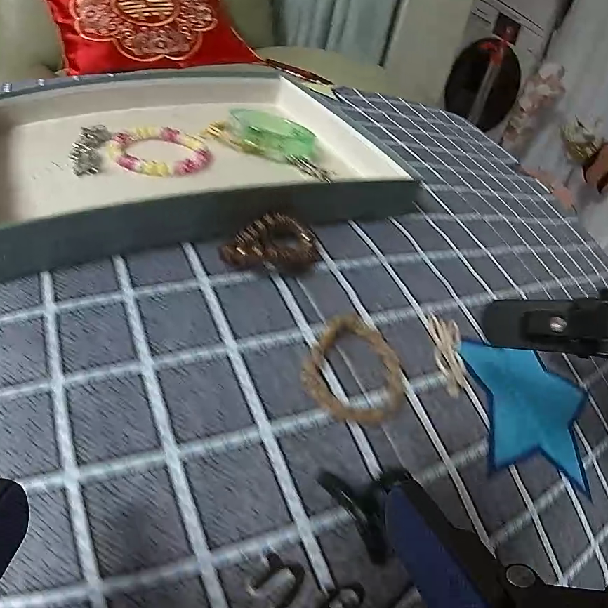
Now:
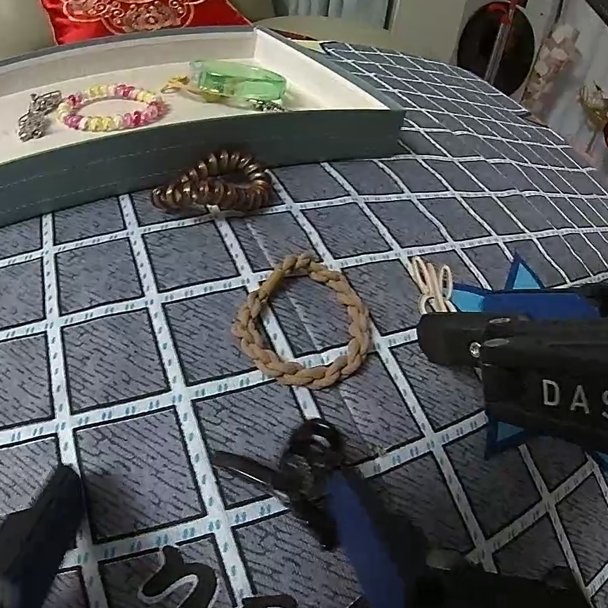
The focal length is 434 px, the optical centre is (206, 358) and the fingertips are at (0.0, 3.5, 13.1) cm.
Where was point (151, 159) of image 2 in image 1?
[210, 212]
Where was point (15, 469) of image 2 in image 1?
[132, 494]
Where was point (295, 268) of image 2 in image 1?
[344, 326]
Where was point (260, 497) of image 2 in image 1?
[331, 508]
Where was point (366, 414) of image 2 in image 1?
[402, 445]
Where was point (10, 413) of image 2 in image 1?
[119, 445]
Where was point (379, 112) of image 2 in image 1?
[404, 182]
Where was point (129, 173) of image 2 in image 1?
[192, 224]
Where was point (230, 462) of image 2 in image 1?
[311, 485]
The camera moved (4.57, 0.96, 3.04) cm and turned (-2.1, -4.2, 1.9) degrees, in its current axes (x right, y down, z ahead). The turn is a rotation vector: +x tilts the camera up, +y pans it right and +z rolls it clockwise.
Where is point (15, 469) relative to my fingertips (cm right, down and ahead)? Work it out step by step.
Match in image 1: (132, 494)
Lens distortion: too large to triangulate
Estimated depth ≈ 12.4 cm
Right of the camera ≈ -6.0 cm
Down from the camera ≈ 3.5 cm
Offset = (right, down, depth) − fingertips = (-6.0, 3.5, 12.4) − (0.0, 3.5, 13.1) = (-6.0, 0.0, -0.7) cm
Would the fingertips close on that exact spot? no
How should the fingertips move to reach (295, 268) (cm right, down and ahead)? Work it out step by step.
Match in image 1: (344, 326)
Lens distortion: small
With the camera's turn undone = (344, 326) rotated by (2.1, 4.2, -1.9) degrees = (379, 304)
Parallax in x = 379 − 295 = 84 px
Pixels from centre = 379 − 206 = 173 px
Depth = (focal length × move right − pixels from centre × move ahead) / parallax = (434 × 4.57 − 173 × 3.04) / 84 = (1983.38 − 525.92) / 84 = 1457.46 / 84 = 17.4 cm
Right of the camera = (x − centre x) × depth / focal length = (295 − 206) × 17.4 / 434 = 3.6 cm
Down from the camera = (y − centre y) × depth / focal length = (268 − 358) × 17.4 / 434 = -3.6 cm
Offset = (right, down, depth) − fingertips = (3.6, -3.6, 17.4) − (0.0, 3.5, 13.1) = (3.6, -7.1, 4.3) cm
Would the fingertips close on that exact spot? no
